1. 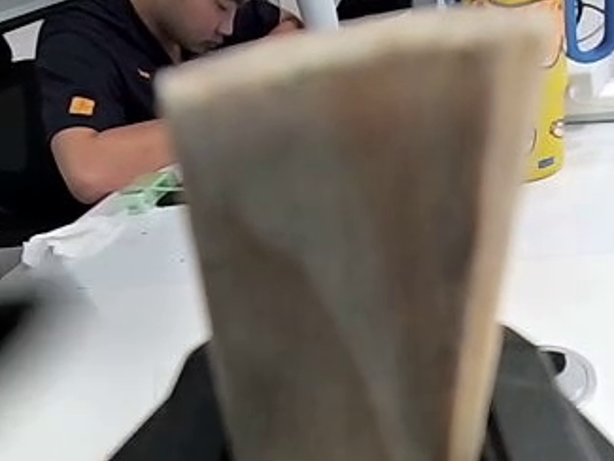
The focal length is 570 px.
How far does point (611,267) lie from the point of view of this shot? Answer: 38.3 cm
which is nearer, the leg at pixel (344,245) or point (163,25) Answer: the leg at pixel (344,245)
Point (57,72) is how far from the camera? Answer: 97.3 cm
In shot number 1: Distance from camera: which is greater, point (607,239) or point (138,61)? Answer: point (138,61)
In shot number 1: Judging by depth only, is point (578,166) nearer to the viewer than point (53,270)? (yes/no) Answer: yes
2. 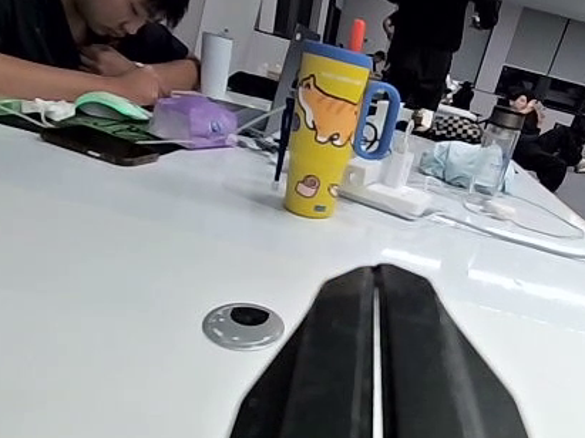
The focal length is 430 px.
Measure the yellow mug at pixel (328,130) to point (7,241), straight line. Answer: 32.7 cm
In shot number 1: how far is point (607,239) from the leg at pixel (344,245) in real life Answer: 42.3 cm
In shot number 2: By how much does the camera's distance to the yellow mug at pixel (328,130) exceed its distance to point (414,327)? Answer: 45.8 cm
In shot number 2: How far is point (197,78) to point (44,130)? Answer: 73.8 cm
